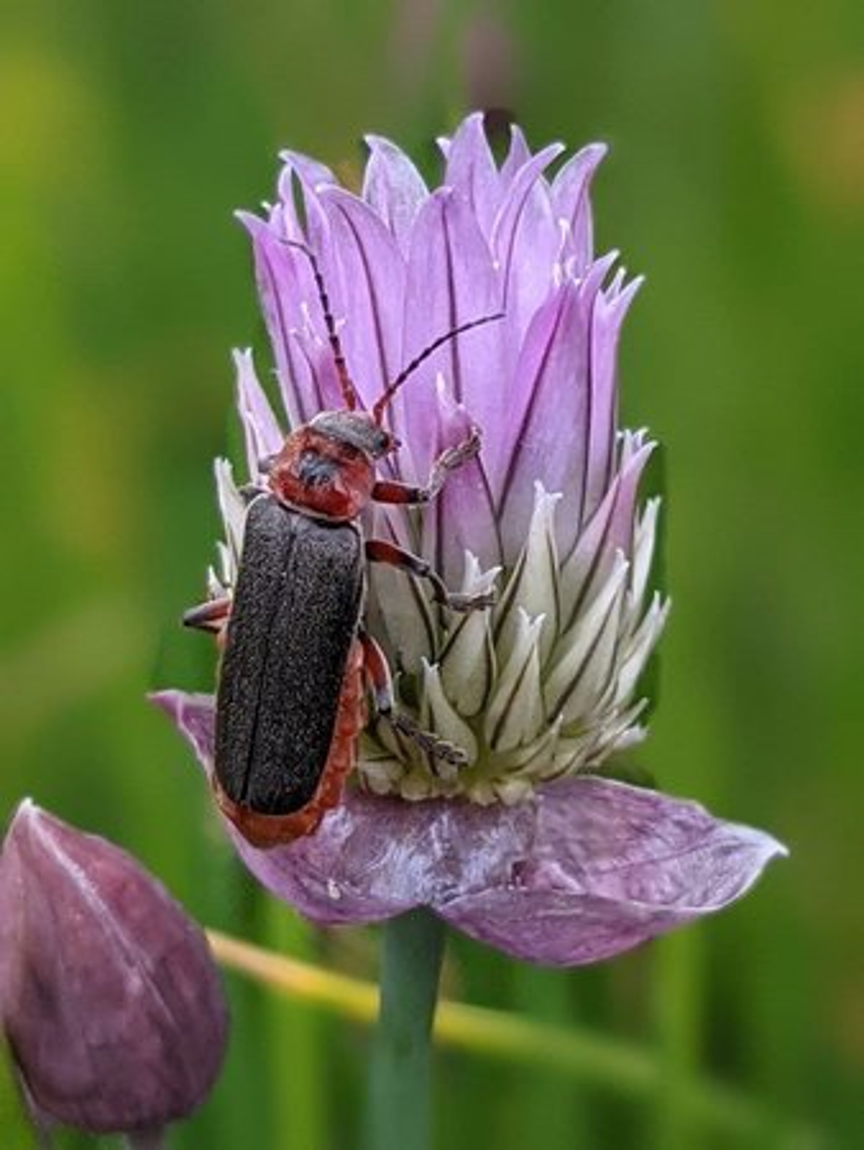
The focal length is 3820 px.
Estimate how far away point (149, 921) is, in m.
0.11
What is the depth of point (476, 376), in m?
0.11
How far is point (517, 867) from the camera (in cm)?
11.4
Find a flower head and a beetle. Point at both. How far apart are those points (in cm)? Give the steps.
Flower head: pixel (481, 537), depth ≈ 11.3 cm
Beetle: pixel (313, 614), depth ≈ 11.0 cm
Difference in the image plane ≈ 0.5 cm
Depth difference = 11.3 - 11.0 = 0.3 cm
Straight-line distance = sqrt(difference in the image plane^2 + depth difference^2) = sqrt(0.5^2 + 0.3^2) = 0.6 cm
